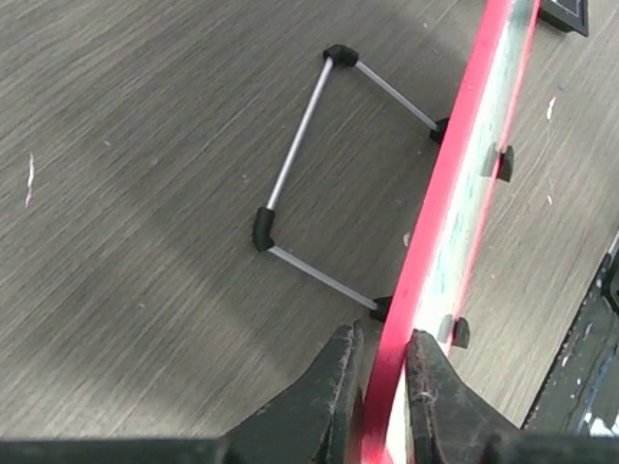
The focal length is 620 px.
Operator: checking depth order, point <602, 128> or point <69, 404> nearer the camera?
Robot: point <69, 404>
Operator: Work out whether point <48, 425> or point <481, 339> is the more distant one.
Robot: point <481, 339>
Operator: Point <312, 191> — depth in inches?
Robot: 15.9 in
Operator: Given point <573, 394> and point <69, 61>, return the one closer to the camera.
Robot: point <69, 61>
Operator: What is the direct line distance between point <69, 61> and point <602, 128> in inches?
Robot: 20.0 in
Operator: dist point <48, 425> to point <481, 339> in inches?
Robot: 12.2 in
